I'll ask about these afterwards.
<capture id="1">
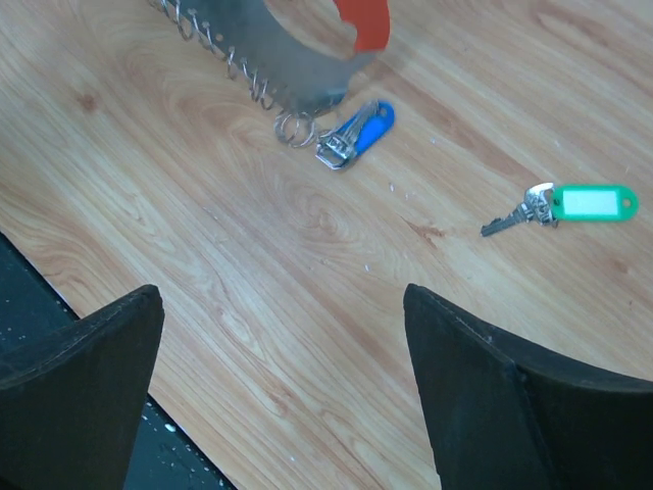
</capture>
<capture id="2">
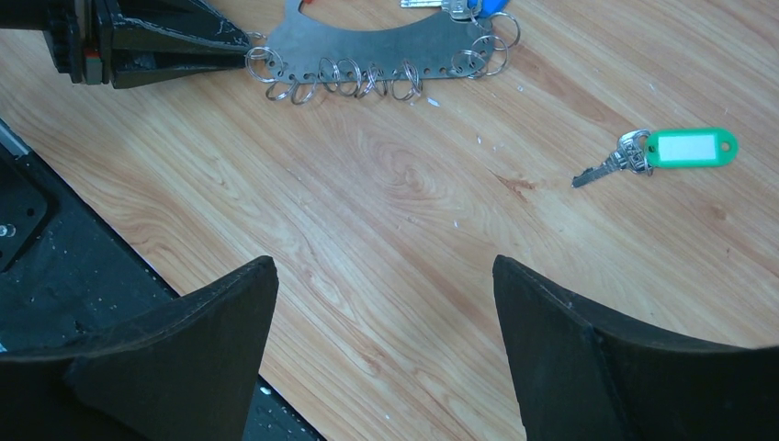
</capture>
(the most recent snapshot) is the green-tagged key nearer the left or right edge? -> Right.
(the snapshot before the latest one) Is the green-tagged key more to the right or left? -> Right.
